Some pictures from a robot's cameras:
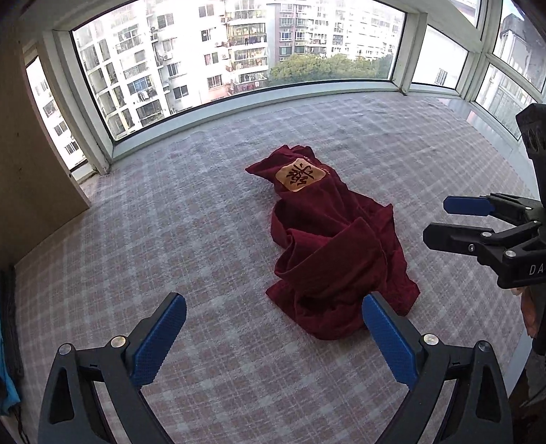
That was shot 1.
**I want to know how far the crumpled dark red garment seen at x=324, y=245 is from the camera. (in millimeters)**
I'd estimate 192 mm.

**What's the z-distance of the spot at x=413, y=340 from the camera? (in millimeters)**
About 62 mm.

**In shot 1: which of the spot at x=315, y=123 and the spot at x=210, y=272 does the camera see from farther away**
The spot at x=315, y=123 lies farther out.

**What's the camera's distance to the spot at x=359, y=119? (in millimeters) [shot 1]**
Somewhere near 447 mm.

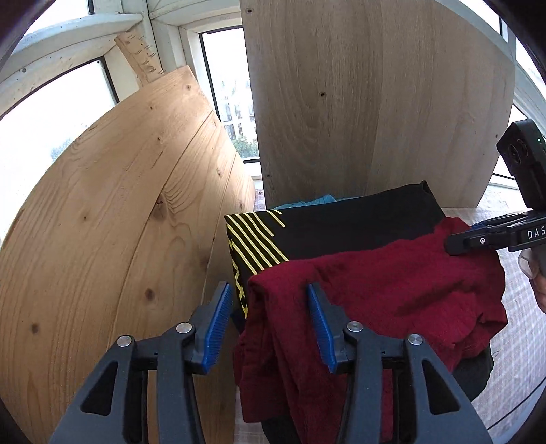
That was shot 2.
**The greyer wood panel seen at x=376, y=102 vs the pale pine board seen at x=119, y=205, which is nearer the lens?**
The pale pine board, it seems.

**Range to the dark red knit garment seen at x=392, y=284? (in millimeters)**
Close to 129 mm.

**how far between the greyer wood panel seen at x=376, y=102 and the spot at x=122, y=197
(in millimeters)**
303 mm or so.

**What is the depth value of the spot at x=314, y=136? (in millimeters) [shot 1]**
Roughly 398 mm from the viewpoint.

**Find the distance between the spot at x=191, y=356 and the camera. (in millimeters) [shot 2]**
The spot at x=191, y=356 sits about 65 mm away.

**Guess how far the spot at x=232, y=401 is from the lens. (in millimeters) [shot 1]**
The spot at x=232, y=401 sits about 167 mm away.

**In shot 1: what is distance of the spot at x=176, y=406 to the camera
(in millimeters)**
Maybe 156 mm.

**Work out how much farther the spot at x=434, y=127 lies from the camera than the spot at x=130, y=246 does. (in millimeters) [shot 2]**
Looks like 98 mm.

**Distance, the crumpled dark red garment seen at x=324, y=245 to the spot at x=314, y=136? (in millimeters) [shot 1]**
About 278 mm apart.

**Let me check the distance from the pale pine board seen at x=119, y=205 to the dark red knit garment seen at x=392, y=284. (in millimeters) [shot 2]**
My estimate is 204 mm.

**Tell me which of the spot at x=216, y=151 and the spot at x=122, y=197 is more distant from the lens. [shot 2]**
the spot at x=216, y=151

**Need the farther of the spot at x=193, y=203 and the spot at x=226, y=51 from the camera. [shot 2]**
Looks like the spot at x=226, y=51.

